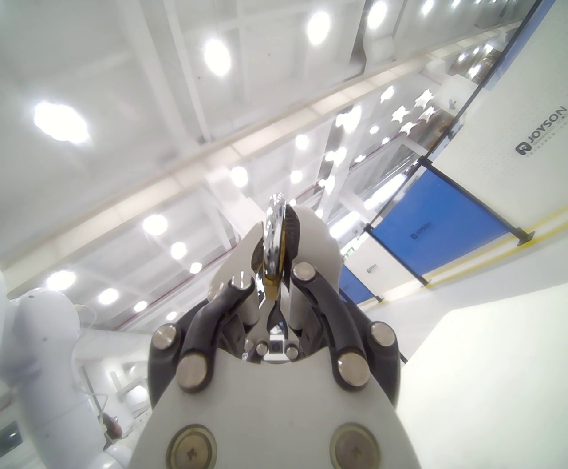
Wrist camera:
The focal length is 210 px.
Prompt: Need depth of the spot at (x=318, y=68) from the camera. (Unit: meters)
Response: Around 3.589 m.

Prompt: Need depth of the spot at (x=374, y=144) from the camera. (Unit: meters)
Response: Around 5.703 m.

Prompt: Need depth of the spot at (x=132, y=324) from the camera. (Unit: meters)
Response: Around 5.005 m.

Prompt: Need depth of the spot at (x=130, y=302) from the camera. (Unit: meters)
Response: Around 4.715 m.

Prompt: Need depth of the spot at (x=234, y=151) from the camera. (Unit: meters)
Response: Around 3.454 m.

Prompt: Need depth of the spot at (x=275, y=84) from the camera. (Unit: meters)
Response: Around 3.383 m.

